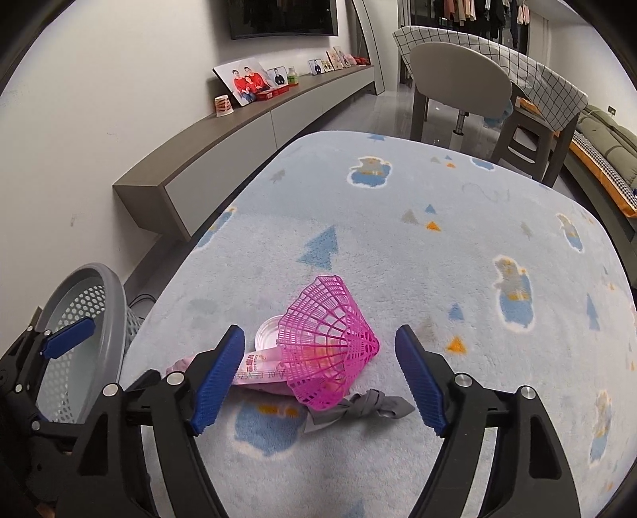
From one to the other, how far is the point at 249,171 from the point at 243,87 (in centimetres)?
45.3

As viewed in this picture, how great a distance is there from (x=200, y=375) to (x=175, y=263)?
0.931 m

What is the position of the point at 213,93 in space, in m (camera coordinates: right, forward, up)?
(-0.471, 0.792, 0.789)

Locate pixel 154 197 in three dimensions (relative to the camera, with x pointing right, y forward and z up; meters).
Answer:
(-0.431, 0.511, 0.195)

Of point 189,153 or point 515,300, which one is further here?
point 189,153

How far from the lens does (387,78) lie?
230.6 centimetres

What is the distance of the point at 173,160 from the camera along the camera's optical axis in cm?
55.6

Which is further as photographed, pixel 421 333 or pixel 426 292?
pixel 426 292

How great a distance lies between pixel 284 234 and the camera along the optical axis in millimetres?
250

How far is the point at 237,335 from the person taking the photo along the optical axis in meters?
0.107

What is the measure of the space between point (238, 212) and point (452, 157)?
355 mm

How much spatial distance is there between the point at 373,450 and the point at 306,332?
0.310 ft

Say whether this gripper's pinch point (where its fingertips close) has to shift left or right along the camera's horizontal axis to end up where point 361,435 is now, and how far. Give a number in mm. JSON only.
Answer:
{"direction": "right", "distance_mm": 27}

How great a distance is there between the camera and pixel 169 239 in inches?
33.88

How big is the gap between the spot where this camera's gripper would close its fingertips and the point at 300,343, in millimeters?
16

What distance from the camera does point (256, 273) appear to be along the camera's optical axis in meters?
0.222

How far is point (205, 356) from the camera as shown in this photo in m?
0.087

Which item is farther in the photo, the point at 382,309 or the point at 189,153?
the point at 189,153

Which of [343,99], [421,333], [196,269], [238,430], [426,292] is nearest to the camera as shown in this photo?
[238,430]

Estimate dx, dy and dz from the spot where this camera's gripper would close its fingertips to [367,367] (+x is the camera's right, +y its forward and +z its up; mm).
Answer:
(33, 36, -32)

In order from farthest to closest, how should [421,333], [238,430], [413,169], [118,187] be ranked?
[118,187] > [413,169] > [421,333] > [238,430]

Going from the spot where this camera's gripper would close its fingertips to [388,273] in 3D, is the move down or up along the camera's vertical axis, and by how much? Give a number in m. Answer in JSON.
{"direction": "up", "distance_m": 0.035}

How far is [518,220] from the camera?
248 mm

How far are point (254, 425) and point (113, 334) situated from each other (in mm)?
162

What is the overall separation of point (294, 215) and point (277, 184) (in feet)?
0.239

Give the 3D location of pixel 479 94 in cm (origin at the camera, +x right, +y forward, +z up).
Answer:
(50.5, 49.0, 56.0)

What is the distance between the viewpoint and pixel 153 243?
2.626 ft
